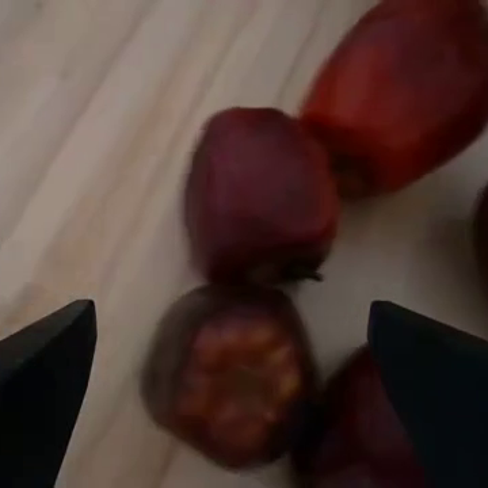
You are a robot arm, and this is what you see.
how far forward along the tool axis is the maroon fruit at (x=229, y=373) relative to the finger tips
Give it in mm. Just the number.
12
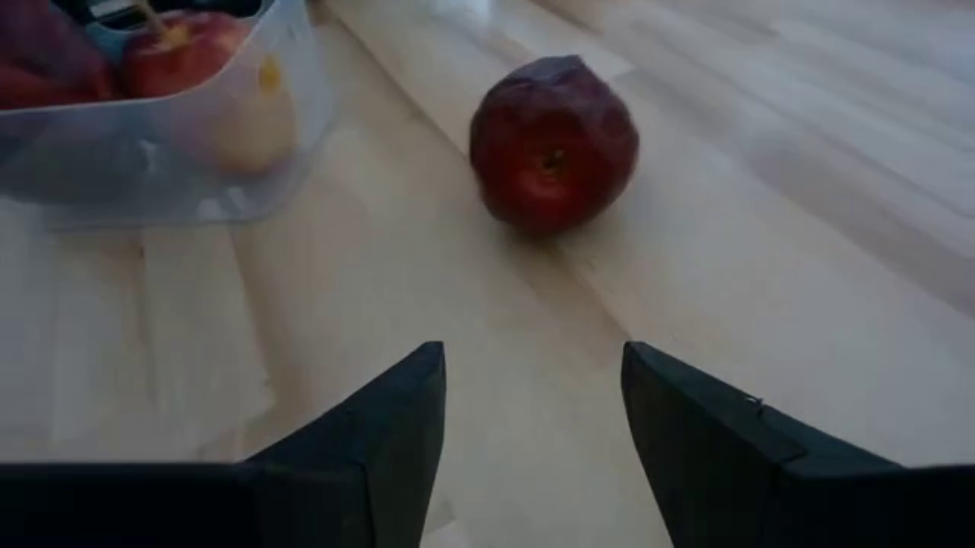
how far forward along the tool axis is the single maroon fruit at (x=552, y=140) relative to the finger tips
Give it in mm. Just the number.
106
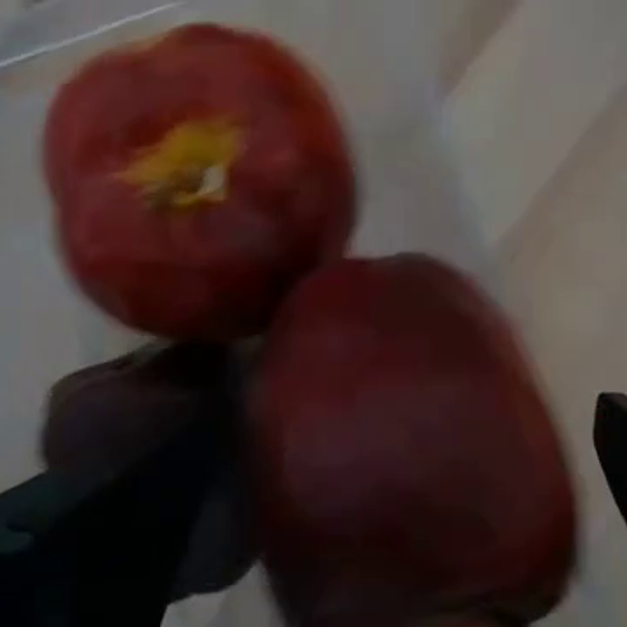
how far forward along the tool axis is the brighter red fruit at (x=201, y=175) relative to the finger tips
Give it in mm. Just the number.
34
